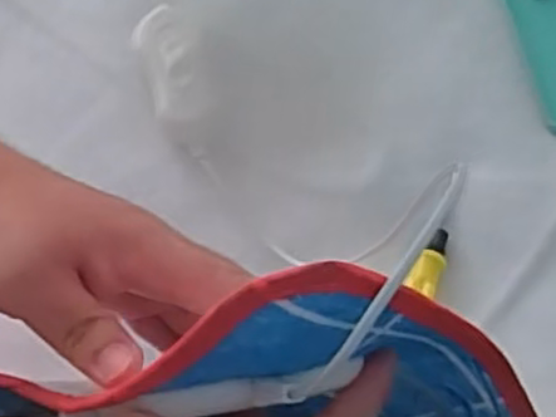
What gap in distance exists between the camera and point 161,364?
290 millimetres

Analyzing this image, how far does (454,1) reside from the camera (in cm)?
58.2

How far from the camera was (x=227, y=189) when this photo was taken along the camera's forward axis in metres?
0.52

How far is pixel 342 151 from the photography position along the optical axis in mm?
520

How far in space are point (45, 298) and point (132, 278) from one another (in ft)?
0.11

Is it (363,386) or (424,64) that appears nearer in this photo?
(363,386)

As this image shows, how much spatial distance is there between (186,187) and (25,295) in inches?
8.48

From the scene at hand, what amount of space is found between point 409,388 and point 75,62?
1.010ft

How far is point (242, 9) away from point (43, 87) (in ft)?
0.45

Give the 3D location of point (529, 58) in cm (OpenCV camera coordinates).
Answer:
(15.8, -9.4, 55.6)

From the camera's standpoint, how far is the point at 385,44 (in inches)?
22.29

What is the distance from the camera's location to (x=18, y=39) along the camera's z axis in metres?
0.57

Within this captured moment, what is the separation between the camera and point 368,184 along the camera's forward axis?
507 mm

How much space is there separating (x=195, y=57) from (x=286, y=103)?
0.06m

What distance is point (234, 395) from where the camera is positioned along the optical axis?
31.5 centimetres

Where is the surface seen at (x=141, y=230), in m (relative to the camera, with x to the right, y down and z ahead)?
(-0.053, 0.009, 0.342)

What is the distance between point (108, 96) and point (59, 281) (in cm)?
25.7

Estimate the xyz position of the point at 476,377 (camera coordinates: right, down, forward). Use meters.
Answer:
(0.085, 0.073, 0.377)

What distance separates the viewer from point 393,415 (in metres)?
0.41
